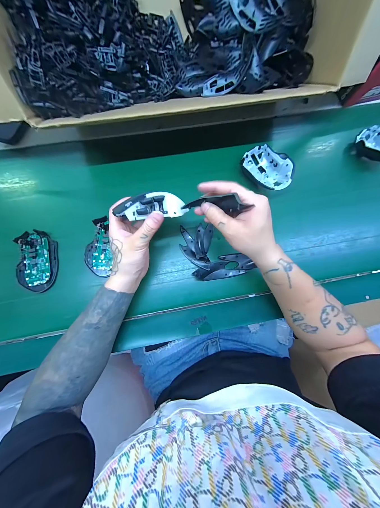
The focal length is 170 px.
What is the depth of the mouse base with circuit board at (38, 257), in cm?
32.2
